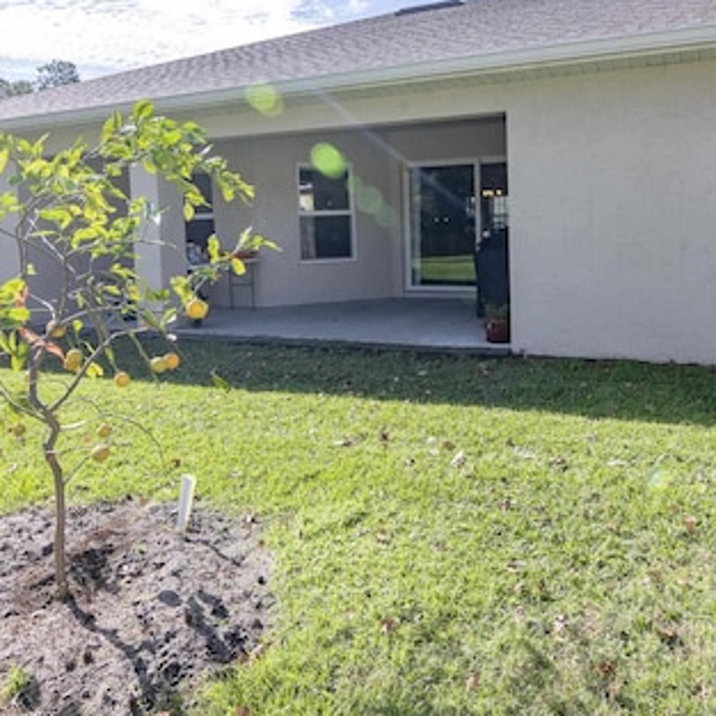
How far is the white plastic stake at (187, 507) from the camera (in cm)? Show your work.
Edges: (189, 473), (182, 533)
Actual size: about 27.1 cm
Size in pixels = sqrt((189 - 182)^2 + (533 - 473)^2) = 60 px
Focal length: about 710 px
Distance from the camera = focal length * actual size / size in pixels = 710 * 27.1 / 60 = 320.7 cm
